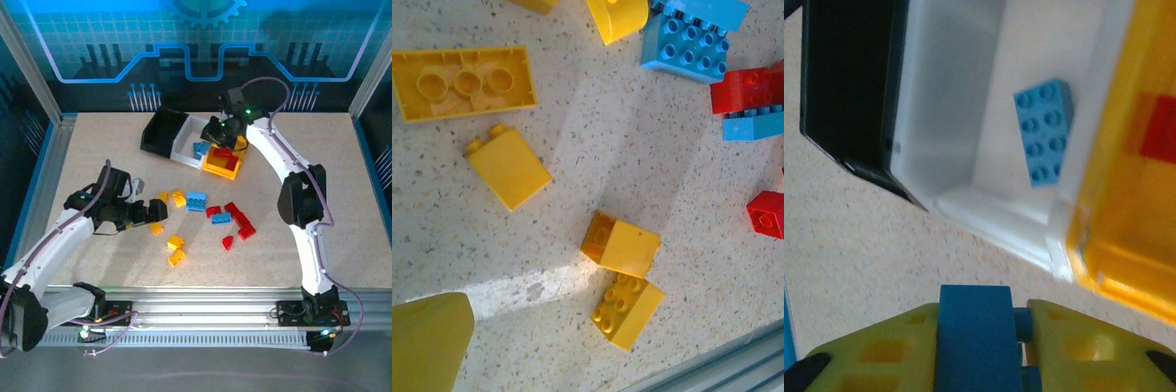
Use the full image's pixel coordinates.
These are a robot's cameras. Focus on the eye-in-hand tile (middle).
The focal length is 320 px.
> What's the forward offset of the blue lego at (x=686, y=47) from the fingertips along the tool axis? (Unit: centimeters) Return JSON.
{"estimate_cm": 17.9}
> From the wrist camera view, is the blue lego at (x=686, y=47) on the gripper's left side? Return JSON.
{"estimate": false}
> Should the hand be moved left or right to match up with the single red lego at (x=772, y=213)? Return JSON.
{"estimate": "right"}
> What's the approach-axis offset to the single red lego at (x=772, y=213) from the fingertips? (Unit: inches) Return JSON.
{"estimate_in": 7.1}
